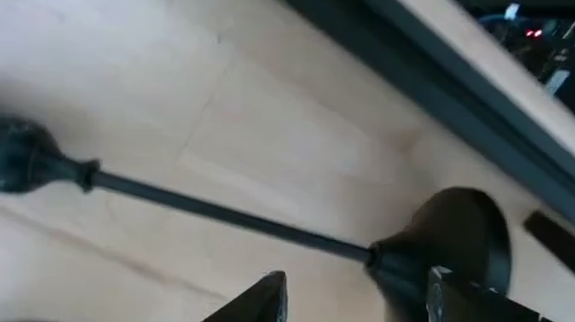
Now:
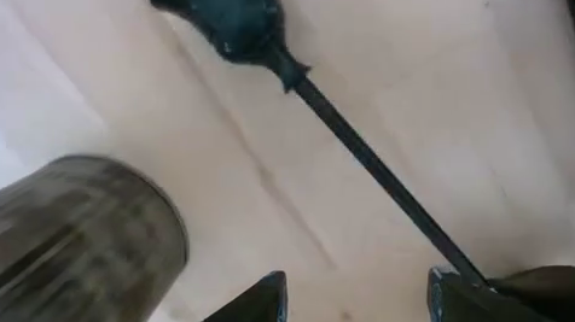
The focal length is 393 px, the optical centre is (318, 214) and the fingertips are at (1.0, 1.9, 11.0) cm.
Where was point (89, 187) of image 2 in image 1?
out of view
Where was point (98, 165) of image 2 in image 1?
out of view
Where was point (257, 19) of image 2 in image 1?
[12, 143]
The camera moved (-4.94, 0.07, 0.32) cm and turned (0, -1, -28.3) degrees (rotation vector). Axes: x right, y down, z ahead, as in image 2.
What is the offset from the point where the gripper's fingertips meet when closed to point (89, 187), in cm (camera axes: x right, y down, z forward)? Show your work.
Same point in image 1: out of view, so can't triangulate
Depth ≈ 13.4 cm
Right of the camera = (x − centre x) × depth / focal length = (89 − 318) × 13.4 / 393 = -7.8 cm
Down from the camera = (y − centre y) × depth / focal length = (187 − 214) × 13.4 / 393 = -0.9 cm
Offset = (right, down, depth) − fingertips = (-7.8, -0.9, 13.4) − (1.0, 1.9, 11.0) = (-8.8, -2.8, 2.4) cm
Between the fingers? no
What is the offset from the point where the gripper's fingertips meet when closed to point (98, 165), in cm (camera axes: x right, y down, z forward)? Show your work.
Same point in image 1: out of view, so can't triangulate
Depth ≈ 14.7 cm
Right of the camera = (x − centre x) × depth / focal length = (98 − 318) × 14.7 / 393 = -8.2 cm
Down from the camera = (y − centre y) × depth / focal length = (165 − 214) × 14.7 / 393 = -1.8 cm
Offset = (right, down, depth) − fingertips = (-8.2, -1.8, 14.7) − (1.0, 1.9, 11.0) = (-9.2, -3.7, 3.7) cm
Between the fingers? no
